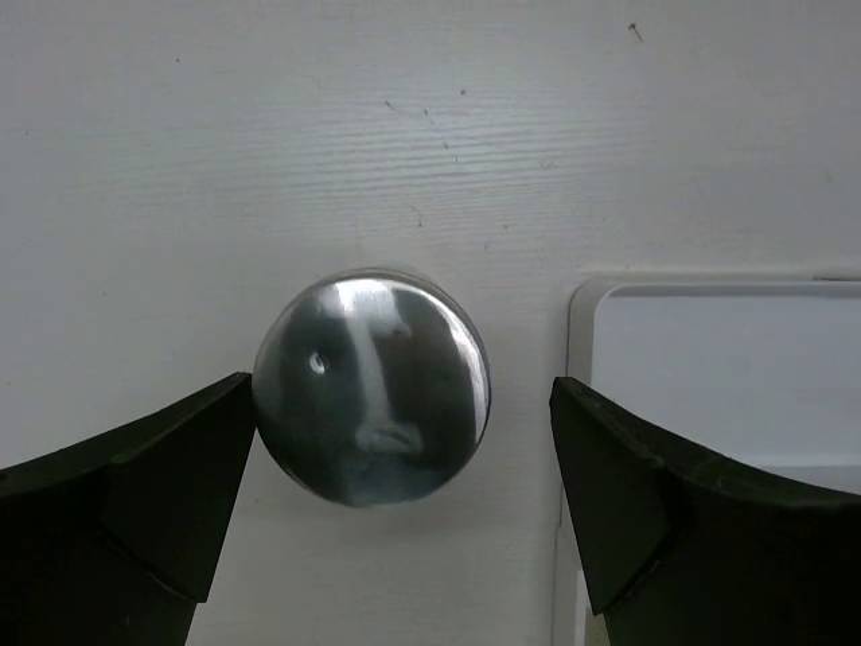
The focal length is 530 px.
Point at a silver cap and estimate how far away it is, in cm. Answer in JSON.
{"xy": [371, 388], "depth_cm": 12.3}
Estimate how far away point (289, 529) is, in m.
0.28
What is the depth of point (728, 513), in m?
0.06
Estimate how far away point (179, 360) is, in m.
0.27
